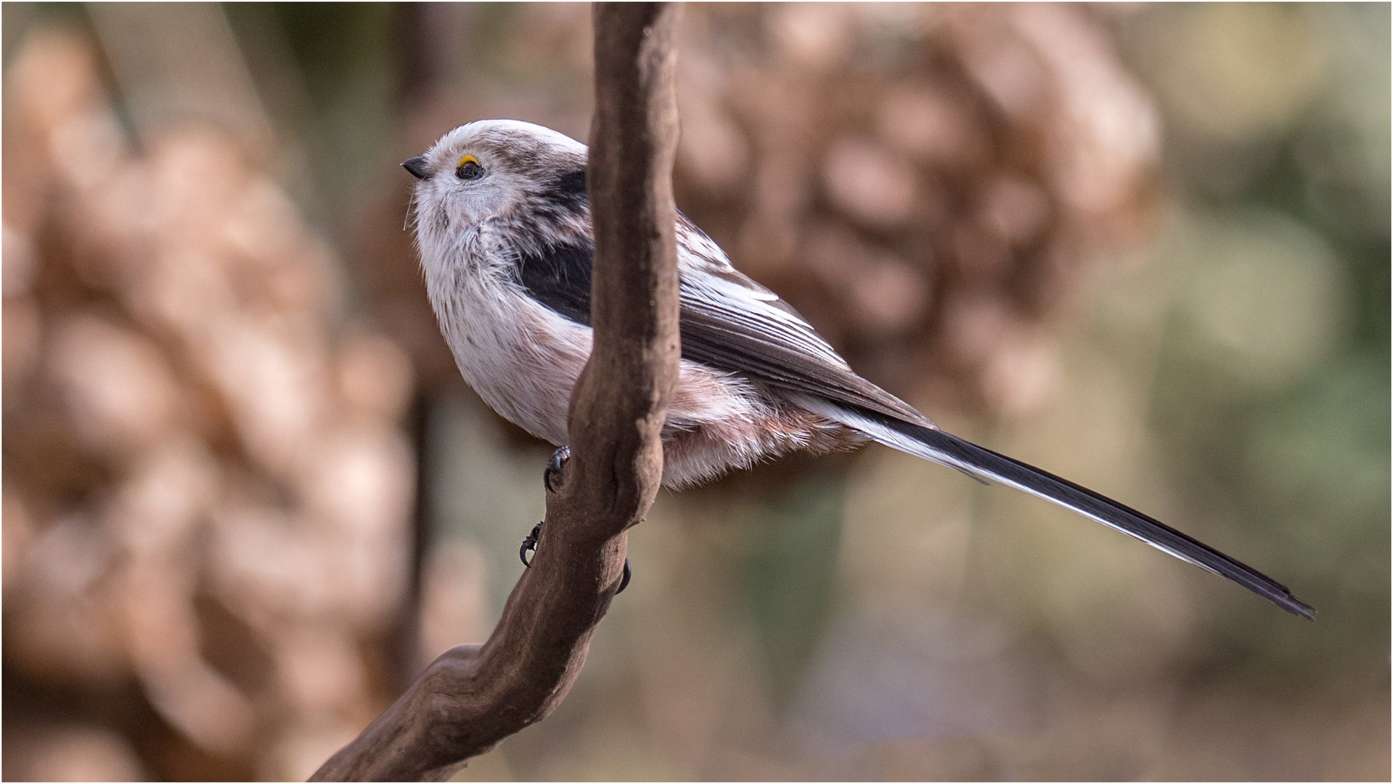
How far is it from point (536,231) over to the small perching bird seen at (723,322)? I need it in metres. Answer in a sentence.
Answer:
Going straight from point (536,231) to the small perching bird seen at (723,322) covers 0.028 m.
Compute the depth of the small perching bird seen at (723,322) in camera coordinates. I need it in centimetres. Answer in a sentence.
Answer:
The estimated depth of the small perching bird seen at (723,322) from the camera is 20.1 cm.
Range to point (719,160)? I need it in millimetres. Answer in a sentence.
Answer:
The z-distance from the camera to point (719,160) is 290 mm.
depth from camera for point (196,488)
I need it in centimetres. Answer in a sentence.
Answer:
Point (196,488) sits 29.7 cm from the camera.
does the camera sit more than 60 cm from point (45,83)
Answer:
no
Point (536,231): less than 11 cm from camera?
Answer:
no
